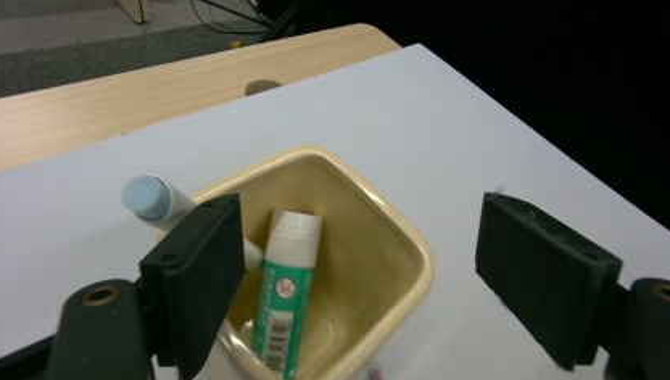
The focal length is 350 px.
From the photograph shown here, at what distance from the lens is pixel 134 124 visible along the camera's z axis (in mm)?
303

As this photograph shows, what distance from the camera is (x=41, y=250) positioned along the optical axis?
205 mm

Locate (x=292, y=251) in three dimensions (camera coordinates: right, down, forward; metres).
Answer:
(-0.020, 0.029, 0.162)

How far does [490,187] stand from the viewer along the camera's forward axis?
0.347 meters

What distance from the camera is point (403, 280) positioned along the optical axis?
0.144 metres

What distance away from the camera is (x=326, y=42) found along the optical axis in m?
0.470

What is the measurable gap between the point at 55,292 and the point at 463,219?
29.8cm

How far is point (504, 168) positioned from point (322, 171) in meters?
0.286

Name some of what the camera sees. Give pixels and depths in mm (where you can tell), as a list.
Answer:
- green-and-white glue stick [285, 293]: 162 mm
- cup [406, 239]: 138 mm
- pale blue cap [147, 197]

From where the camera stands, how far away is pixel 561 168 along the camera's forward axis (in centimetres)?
39.7

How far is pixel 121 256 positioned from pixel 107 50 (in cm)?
145.4

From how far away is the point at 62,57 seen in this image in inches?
48.78

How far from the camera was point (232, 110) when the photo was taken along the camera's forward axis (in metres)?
0.319

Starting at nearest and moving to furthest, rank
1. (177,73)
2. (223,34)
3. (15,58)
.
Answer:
1. (177,73)
2. (15,58)
3. (223,34)

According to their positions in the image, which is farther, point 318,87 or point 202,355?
point 318,87

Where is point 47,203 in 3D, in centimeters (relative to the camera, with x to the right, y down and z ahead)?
(-18.7, 0.9, 22.3)

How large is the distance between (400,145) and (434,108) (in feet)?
0.292

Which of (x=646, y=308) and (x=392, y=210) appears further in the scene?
(x=392, y=210)
